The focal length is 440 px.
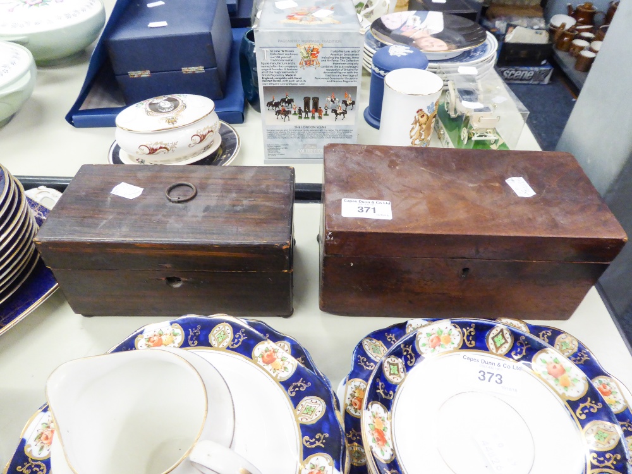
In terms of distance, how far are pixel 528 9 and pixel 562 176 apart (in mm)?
2174

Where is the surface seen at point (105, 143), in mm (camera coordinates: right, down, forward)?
(-423, -187, 883)

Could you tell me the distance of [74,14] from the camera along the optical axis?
0.97 meters

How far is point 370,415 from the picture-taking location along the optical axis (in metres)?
0.42

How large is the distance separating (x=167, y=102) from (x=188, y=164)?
12 centimetres

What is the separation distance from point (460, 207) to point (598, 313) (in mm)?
280

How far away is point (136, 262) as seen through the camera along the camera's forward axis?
0.53 m

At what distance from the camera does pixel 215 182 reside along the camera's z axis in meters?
0.59

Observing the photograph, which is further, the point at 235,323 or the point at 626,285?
the point at 626,285

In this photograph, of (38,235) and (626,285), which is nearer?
(38,235)

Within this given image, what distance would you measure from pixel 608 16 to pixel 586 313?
2.29 meters

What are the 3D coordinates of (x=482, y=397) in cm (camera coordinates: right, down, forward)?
(18, 17, 47)

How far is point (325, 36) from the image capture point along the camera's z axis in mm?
680

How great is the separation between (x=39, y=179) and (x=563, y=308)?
0.88 metres

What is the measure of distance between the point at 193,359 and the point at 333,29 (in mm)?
549

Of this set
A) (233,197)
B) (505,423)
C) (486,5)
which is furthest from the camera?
(486,5)

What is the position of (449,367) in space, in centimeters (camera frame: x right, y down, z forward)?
(15, 14, 49)

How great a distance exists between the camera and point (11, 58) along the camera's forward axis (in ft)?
2.76

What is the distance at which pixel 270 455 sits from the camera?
0.38 m

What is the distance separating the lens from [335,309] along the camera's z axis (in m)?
0.61

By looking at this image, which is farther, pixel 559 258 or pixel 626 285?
pixel 626 285

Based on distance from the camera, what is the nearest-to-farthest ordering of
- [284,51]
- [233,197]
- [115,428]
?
[115,428]
[233,197]
[284,51]

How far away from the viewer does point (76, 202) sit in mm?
557
